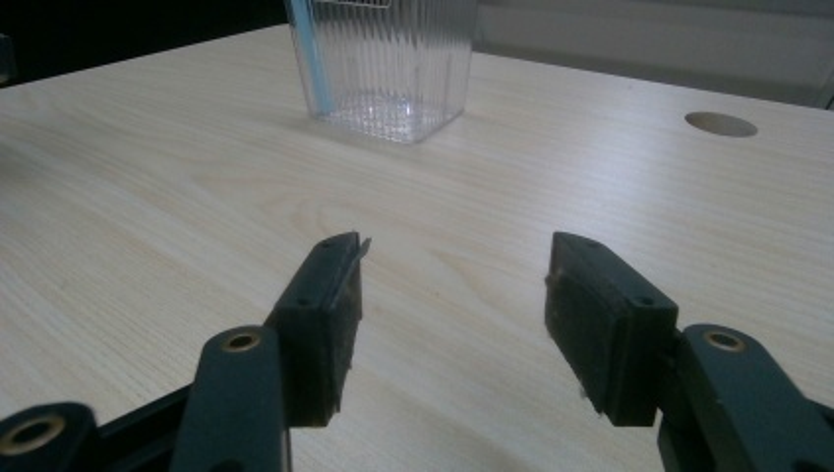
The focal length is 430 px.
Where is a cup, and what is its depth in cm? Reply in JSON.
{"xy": [384, 50], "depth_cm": 26.1}
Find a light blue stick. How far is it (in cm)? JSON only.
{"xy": [319, 93], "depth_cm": 31.0}
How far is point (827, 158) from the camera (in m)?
0.283
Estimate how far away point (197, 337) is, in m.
0.163
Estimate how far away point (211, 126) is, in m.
0.320
